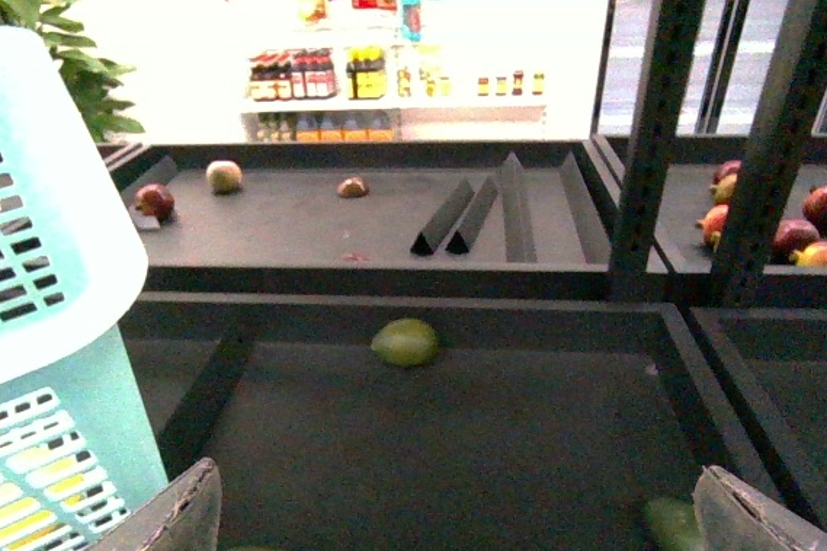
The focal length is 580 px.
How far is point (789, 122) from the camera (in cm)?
64.5
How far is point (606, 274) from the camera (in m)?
0.824
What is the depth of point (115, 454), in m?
0.266
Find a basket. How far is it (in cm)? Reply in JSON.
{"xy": [53, 460], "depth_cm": 24.2}
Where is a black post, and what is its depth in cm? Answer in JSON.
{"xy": [814, 23], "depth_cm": 59.1}
